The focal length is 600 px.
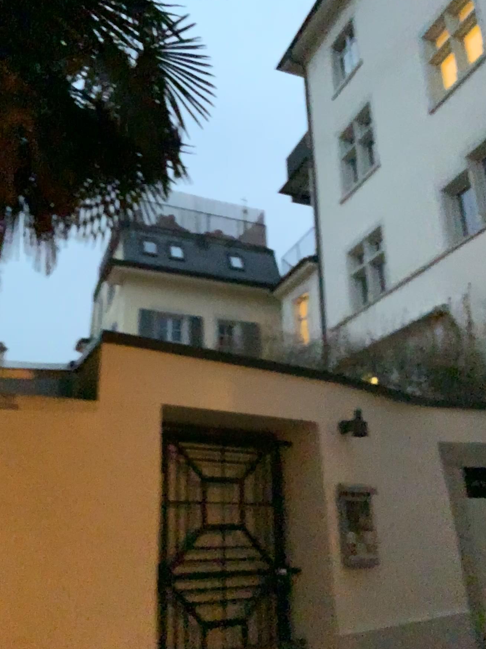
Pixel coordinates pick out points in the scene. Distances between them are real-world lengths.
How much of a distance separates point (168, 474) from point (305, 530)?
3.86ft

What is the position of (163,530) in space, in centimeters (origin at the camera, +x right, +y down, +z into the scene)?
(-55, 141, 410)

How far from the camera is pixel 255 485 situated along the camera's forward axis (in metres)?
4.63

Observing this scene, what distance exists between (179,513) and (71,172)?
7.92 ft

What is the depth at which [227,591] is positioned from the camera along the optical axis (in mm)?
4234

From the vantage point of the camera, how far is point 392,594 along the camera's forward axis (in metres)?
4.43

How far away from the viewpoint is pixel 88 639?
319 centimetres

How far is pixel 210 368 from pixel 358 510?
159cm

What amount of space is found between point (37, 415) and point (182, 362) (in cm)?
104

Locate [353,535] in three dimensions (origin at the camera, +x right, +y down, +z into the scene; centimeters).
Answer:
(82, 157, 444)

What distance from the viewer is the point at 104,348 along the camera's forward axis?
3858mm

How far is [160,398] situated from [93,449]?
55cm

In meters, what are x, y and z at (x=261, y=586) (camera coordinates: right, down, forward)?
(0.13, 1.93, 4.42)

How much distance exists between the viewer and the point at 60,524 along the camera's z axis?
10.9ft

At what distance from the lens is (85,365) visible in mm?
3760

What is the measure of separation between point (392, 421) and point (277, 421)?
3.35 feet

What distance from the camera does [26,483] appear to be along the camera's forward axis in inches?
130

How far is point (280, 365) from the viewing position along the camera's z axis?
4676 mm
